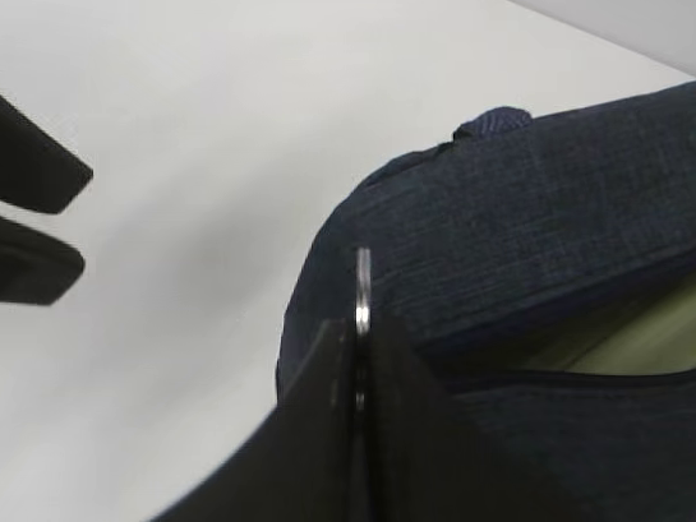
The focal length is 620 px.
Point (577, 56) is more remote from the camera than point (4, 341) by 175 mm.
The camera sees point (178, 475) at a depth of 342 mm.
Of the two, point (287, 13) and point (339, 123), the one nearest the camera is point (339, 123).
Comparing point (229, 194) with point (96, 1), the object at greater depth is point (96, 1).
